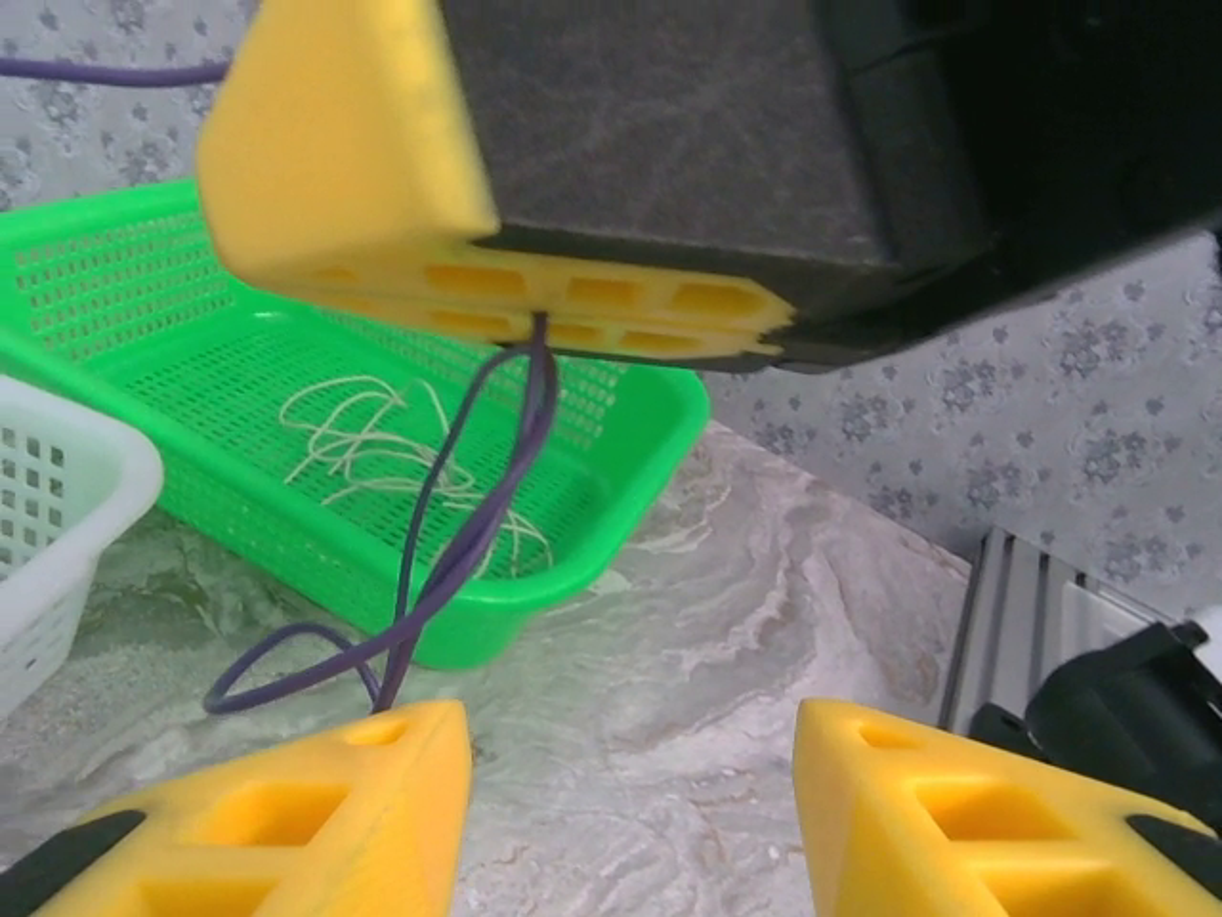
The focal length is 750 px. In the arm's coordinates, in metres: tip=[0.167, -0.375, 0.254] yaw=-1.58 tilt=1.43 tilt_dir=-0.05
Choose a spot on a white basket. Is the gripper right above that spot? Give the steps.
White basket: at (79, 472)
Going straight down, the gripper lands at: (630, 741)
Offset right in the picture ~ -0.182 m
Offset up in the picture ~ 0.174 m
Picture right, in the arm's axes = (cos(yaw), sin(yaw)) = (cos(-1.58), sin(-1.58)) = (-0.009, -1.000)
Picture up, in the arm's axes = (-sin(yaw), cos(yaw)) = (1.000, -0.009)
Move = offset right * picture right + offset up * picture up = -0.182 * (-0.009, -1.000) + 0.174 * (1.000, -0.009) = (0.176, 0.180) m
Target = tip + move = (0.167, -0.375) + (0.176, 0.180) = (0.343, -0.195) m
Length of the move = sqrt(0.176**2 + 0.180**2) = 0.252 m
Lined up (within 0.02 m)? 0.252 >= 0.02, so no
